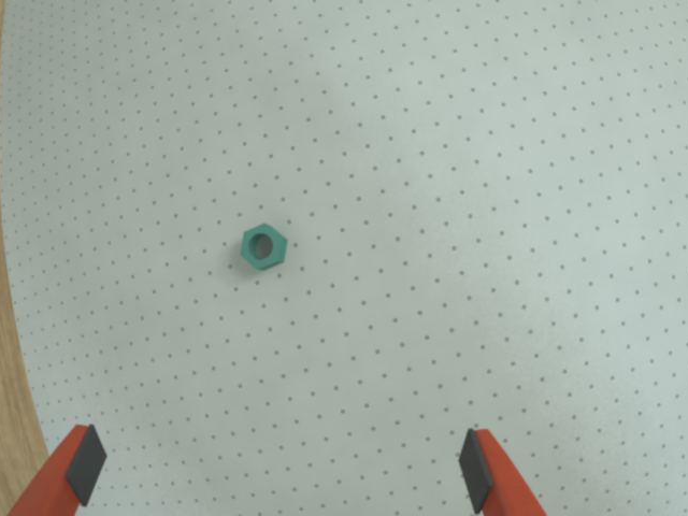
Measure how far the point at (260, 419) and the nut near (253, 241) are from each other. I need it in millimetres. 148 mm
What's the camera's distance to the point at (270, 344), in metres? 0.356 m
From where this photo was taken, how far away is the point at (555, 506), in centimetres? 30.7 cm
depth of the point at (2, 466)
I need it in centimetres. 111.2 cm
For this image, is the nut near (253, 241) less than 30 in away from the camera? yes
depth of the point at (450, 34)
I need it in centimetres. 34.9 cm
